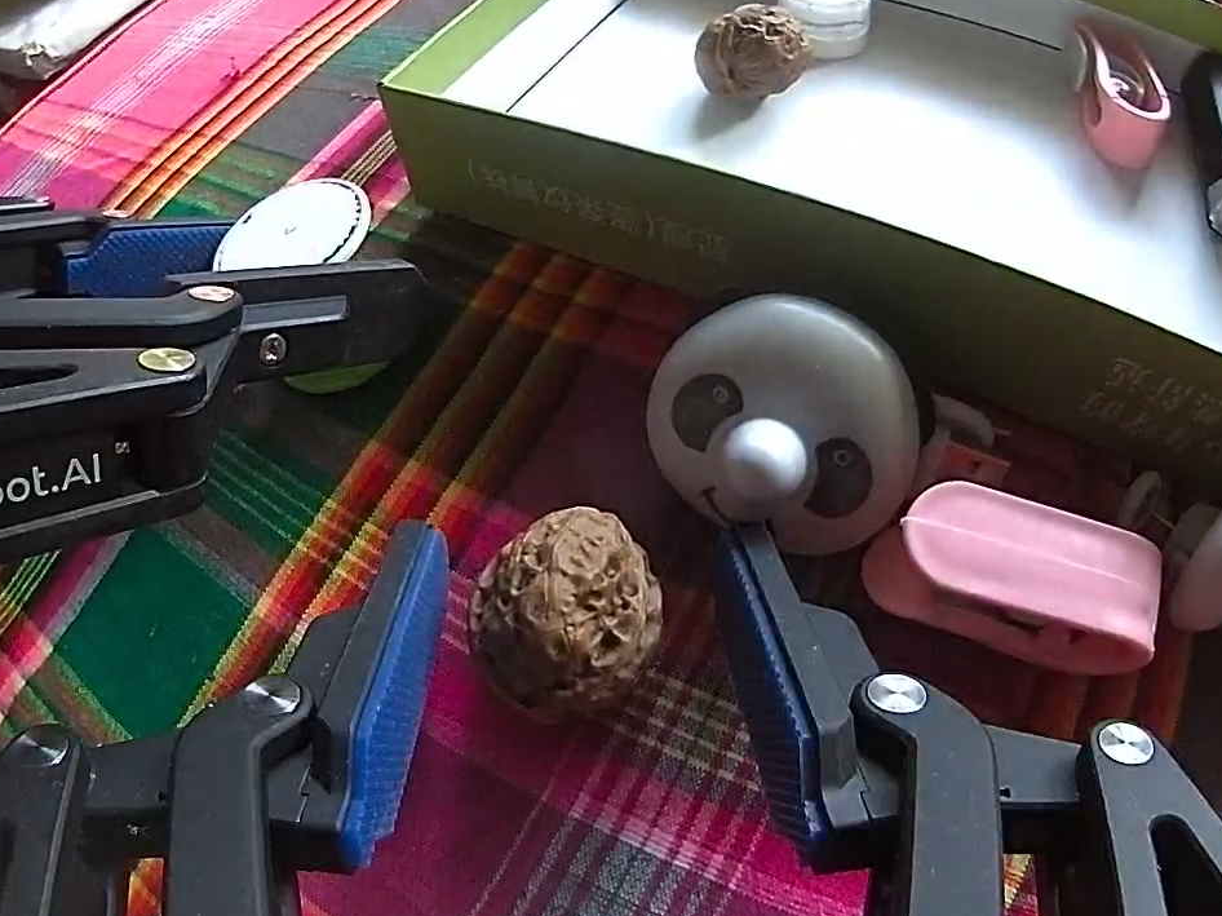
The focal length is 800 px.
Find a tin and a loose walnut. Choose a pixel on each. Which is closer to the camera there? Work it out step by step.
Tin: pixel (296, 230), depth ~ 14.6 cm
Loose walnut: pixel (570, 611), depth ~ 9.9 cm
Depths: 9.9 < 14.6
Answer: loose walnut
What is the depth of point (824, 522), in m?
0.116
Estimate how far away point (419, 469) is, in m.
0.147
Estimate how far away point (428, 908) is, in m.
0.098
